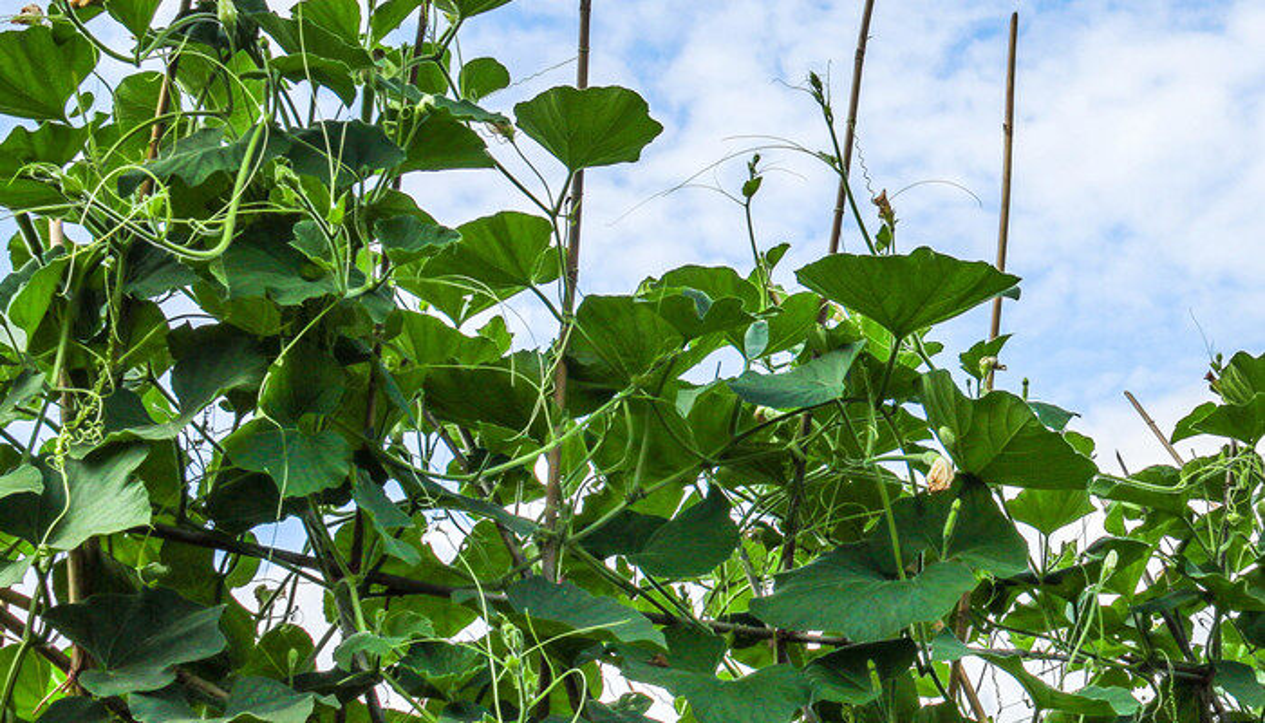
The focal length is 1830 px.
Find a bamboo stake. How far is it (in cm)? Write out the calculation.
Position in the image: (1003, 179)
Edge pixels: (989, 389), (1014, 13)
Size in pixels = √((1014 - 989)² + (389 - 13)²) = 377 px
Actual size ≈ 49.7 cm
Depth = focal length × actual size / size in pixels = 1830 × 49.7 / 377 = 241.2 cm
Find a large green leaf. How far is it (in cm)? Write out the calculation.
Position in the image: (906, 286)
Edge pixels: (799, 281), (1012, 288)
Size in pixels = √((1012 - 799)² + (288 - 281)²) = 213 px
Actual size ≈ 21.6 cm
Depth = focal length × actual size / size in pixels = 1830 × 21.6 / 213 = 185.6 cm
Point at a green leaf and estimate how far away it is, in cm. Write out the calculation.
Position in the image: (861, 595)
Edge pixels: (750, 602), (974, 586)
Size in pixels = √((974 - 750)² + (602 - 586)²) = 225 px
Actual size ≈ 22.6 cm
Depth = focal length × actual size / size in pixels = 1830 × 22.6 / 225 = 183.8 cm
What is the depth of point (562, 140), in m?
1.964
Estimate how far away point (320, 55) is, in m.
1.917
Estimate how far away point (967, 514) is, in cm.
194.1
